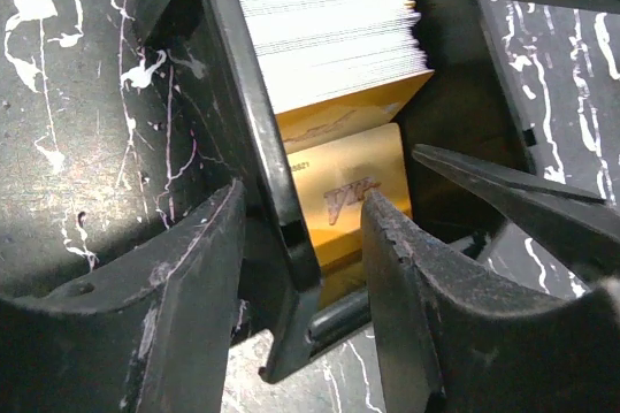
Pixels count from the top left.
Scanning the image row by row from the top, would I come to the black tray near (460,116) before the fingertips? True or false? True.
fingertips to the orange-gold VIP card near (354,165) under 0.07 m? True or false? False.
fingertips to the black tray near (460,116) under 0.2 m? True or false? True.
